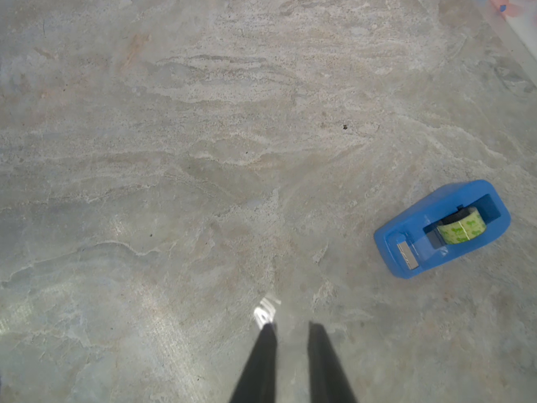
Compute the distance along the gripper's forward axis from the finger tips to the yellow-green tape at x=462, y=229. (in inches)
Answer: About 5.7 in, forward only.
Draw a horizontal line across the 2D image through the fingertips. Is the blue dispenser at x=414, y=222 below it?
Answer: No.
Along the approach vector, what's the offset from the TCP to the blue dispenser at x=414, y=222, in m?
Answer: 0.167 m from the fingertips.
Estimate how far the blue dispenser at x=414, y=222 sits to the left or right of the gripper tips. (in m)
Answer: That's 0.116 m right.
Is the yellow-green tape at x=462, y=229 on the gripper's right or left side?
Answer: I'd say right.
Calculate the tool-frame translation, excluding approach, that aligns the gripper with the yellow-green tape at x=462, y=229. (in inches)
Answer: Go 5.9 in right and 2.4 in down.
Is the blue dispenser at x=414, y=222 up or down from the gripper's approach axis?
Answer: The gripper should go down.
